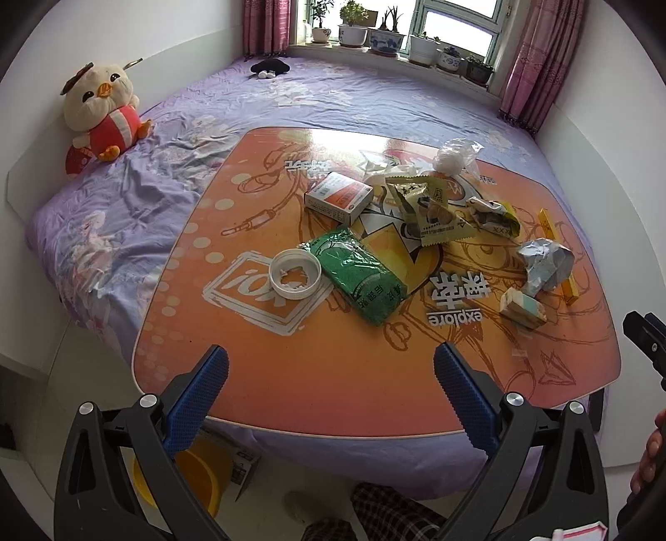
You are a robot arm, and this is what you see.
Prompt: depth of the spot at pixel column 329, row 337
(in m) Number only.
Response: 0.174

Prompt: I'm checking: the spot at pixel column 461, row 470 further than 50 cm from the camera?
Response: No

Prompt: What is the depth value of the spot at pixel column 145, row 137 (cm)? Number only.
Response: 71.1

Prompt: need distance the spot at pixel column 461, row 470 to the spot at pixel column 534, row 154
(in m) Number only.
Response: 1.516

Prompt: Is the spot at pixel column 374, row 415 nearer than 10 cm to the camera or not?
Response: No

